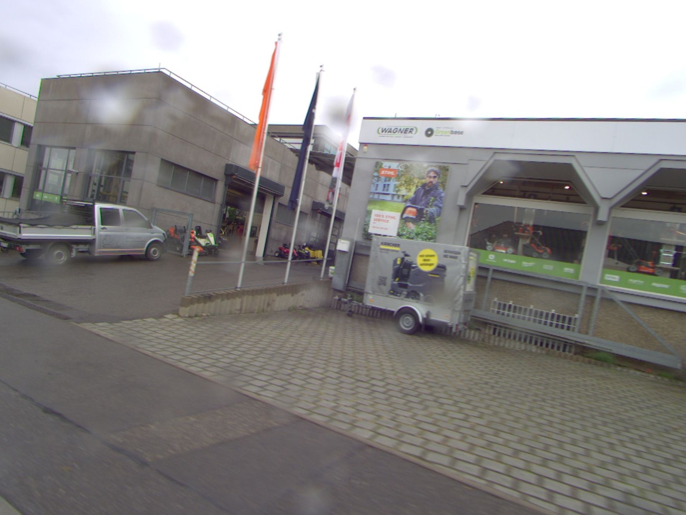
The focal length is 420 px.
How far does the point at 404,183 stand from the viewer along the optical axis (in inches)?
543

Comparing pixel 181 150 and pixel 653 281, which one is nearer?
pixel 653 281

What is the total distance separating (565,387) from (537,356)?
328cm

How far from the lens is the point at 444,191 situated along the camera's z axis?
43.2 feet

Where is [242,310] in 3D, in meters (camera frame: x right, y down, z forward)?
(-2.44, 1.25, 10.16)

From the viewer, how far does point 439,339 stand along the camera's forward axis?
35.7 feet

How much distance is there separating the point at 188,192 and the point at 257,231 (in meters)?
8.33

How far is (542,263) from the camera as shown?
1215 centimetres

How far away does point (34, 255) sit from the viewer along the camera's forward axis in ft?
44.7

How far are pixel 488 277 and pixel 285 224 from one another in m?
18.5

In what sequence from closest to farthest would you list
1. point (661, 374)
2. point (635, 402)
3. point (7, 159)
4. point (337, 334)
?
point (635, 402) → point (337, 334) → point (661, 374) → point (7, 159)

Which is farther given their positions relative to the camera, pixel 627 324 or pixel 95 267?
pixel 95 267

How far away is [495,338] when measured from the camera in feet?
38.2

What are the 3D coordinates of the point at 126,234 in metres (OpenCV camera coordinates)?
(-7.56, -0.76, 14.61)

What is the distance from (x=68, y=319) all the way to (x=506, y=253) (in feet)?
36.2

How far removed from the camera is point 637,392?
7857 millimetres

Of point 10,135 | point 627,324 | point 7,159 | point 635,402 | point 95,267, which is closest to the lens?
point 635,402

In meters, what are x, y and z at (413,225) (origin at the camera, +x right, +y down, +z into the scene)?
(2.21, -0.97, 13.49)

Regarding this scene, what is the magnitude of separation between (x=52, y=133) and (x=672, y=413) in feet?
89.9

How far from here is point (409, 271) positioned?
1122cm

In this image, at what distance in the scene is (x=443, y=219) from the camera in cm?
1316

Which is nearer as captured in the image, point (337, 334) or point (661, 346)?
point (337, 334)

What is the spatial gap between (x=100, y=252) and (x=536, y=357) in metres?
13.5
